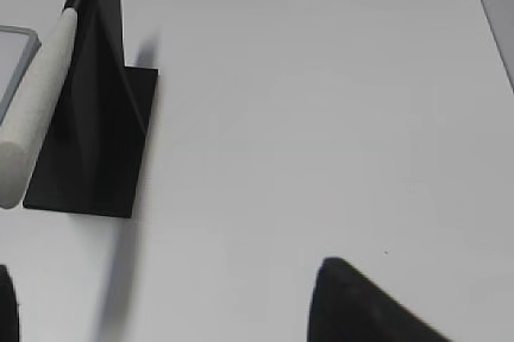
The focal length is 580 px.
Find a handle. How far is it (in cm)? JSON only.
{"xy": [24, 126], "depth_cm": 26.0}
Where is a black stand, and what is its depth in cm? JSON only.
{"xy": [91, 156], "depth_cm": 39.0}
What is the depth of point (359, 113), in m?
0.474
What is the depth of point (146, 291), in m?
0.374
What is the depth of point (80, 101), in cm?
34.5
